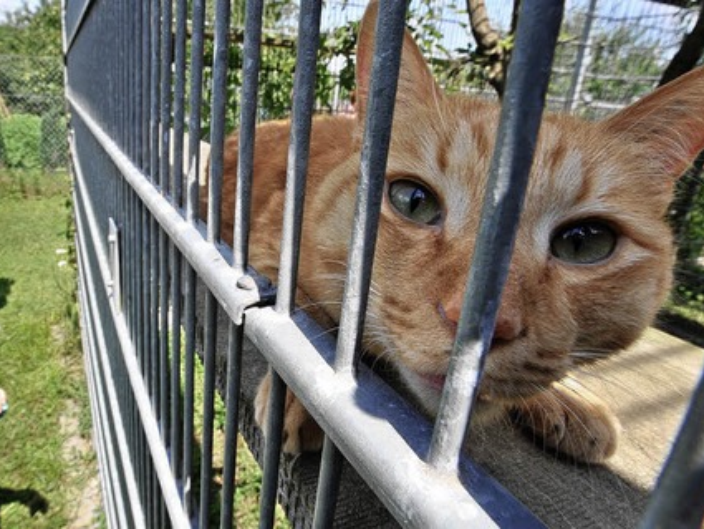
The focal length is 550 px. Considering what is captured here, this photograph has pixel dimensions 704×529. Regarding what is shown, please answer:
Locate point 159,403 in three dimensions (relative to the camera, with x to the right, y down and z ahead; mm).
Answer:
(-459, 332, 1265)

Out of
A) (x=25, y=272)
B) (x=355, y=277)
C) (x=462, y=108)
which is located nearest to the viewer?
(x=355, y=277)

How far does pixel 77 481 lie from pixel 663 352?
119 inches

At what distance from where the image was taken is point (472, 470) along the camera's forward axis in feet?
1.31

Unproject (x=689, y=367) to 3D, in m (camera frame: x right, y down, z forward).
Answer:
(0.88, 0.27, 1.55)

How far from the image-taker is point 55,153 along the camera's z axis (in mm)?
9944

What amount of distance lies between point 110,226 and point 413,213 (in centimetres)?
144

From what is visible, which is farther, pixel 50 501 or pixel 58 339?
pixel 58 339

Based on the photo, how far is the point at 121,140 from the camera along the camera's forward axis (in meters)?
1.78

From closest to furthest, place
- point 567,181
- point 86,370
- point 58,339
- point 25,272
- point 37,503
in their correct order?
point 567,181 → point 37,503 → point 86,370 → point 58,339 → point 25,272

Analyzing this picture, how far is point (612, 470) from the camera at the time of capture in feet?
3.46

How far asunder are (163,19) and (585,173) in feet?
2.73

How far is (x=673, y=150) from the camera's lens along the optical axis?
1.15 meters

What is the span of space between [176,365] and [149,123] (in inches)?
23.0

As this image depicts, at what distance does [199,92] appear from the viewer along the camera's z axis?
0.87 meters

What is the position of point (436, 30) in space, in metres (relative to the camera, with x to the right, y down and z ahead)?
(0.40, -1.14, 2.75)

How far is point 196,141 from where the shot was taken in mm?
877

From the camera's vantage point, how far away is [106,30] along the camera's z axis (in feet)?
6.73

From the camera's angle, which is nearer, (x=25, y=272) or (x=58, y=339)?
(x=58, y=339)

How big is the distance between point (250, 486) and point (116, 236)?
5.76 feet

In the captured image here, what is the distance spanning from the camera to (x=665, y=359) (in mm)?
1589

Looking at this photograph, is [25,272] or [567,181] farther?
[25,272]

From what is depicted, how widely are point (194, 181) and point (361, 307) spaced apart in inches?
22.2
